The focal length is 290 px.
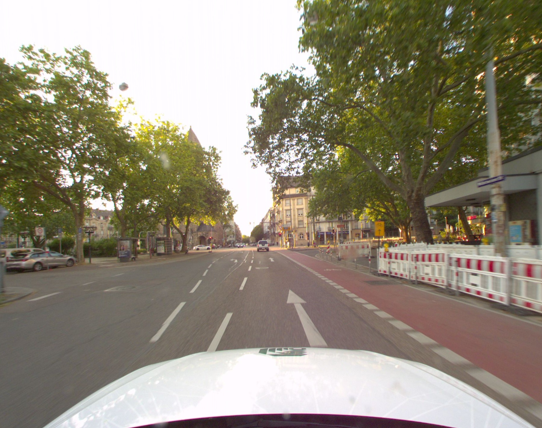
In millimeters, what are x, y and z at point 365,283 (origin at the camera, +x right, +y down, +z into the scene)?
(3169, 2326, 9467)

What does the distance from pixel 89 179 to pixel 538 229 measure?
1094 inches

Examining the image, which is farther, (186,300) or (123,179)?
(123,179)

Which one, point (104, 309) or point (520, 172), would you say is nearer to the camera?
point (104, 309)

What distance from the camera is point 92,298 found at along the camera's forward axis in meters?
8.53

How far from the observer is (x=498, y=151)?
29.4 ft

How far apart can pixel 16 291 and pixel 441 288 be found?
46.4 feet

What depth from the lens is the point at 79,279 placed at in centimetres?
1374

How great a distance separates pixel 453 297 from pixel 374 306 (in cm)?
235

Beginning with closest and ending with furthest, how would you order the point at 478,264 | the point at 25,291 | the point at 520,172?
1. the point at 478,264
2. the point at 25,291
3. the point at 520,172

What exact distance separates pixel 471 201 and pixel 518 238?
3615 millimetres

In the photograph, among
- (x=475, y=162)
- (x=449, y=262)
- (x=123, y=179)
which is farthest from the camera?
(x=123, y=179)

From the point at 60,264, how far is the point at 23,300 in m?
17.9

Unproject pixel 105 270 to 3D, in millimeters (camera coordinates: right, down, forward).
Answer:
(-10522, 3583, 18543)

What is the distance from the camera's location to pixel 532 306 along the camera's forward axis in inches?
209

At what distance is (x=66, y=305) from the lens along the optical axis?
7579 mm

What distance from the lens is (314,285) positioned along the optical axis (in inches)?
374

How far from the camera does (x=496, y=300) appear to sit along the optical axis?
6141mm

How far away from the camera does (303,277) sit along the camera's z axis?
38.9ft

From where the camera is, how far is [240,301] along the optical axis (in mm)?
7240

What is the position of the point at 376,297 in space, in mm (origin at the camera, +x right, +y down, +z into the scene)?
(2778, 2165, 7360)

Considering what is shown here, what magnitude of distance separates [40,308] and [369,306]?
802 centimetres

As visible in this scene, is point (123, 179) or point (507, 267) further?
point (123, 179)
